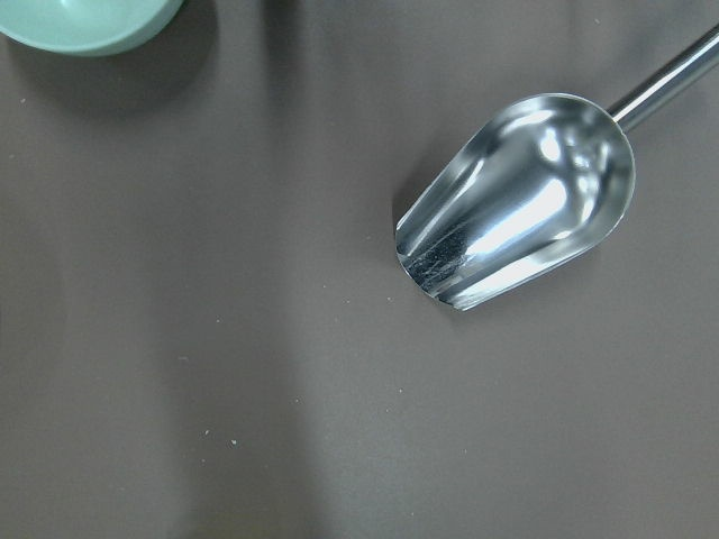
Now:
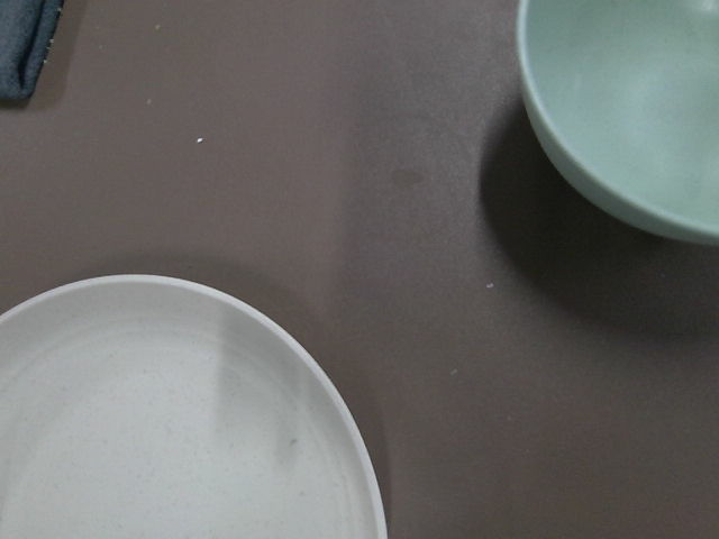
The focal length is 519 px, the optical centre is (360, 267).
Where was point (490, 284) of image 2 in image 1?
[22, 99]
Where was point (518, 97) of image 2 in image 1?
out of view
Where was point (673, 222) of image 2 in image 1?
[36, 46]
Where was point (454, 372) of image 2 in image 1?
[10, 156]
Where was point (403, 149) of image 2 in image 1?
out of view
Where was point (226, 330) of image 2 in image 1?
out of view
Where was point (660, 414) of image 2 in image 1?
[123, 159]
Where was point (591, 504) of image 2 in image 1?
[94, 213]
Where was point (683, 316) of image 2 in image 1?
[131, 102]
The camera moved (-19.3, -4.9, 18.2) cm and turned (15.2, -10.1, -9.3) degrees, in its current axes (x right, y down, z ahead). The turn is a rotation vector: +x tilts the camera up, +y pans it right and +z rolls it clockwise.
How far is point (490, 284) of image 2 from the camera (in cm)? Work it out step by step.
Match in image 1: (22, 99)
Lens distortion: small
Corrected for the turn = (22, 99) rotated by (-15.2, 10.1, 9.3) degrees = (170, 212)
Disparity in x = 170 - 490 = -320 px
Pixels from centre = 170 - 360 = -190 px
Depth = (focal length · move right - pixels from centre · move ahead) / disparity = (519 · (-19.3) - (-190) · 18.2) / (-320) = (-10016.7 - (-3458)) / (-320) = -6558.7 / (-320) = 20.5 cm
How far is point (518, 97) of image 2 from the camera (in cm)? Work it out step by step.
Match in image 1: out of view, so can't triangulate
Depth by eye ≈ 21.9 cm
